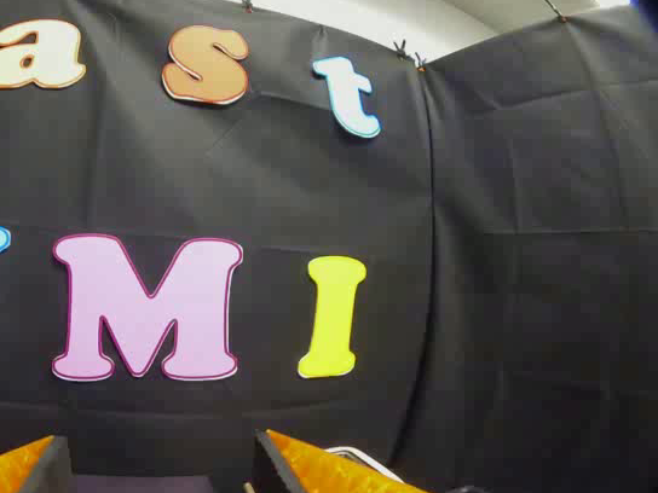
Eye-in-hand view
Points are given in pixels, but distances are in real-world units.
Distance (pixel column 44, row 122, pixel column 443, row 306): 1110 mm
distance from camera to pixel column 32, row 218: 567 mm
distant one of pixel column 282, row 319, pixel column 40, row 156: Pixel column 282, row 319
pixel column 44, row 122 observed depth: 593 mm
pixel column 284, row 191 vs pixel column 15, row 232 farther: Pixel column 284, row 191
